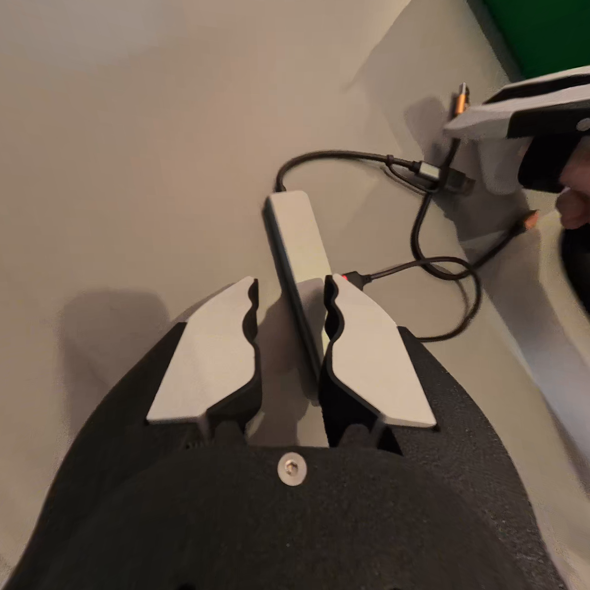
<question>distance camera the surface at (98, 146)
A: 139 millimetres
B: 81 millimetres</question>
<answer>A</answer>
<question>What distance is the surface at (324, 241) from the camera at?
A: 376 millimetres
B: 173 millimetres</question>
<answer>B</answer>
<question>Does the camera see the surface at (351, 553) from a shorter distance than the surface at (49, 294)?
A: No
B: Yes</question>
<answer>B</answer>
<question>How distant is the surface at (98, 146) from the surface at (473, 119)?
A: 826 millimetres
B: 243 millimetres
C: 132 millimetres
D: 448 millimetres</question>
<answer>B</answer>
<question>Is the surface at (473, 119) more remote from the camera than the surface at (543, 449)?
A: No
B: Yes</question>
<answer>A</answer>
